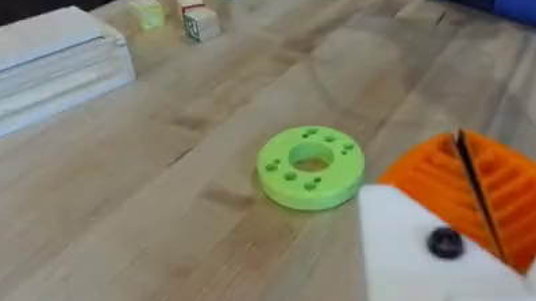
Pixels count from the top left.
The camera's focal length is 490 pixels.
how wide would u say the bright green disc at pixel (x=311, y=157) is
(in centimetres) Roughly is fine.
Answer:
I'd estimate 9 cm.
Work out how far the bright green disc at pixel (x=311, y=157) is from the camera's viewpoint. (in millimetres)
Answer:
Its depth is about 428 mm.
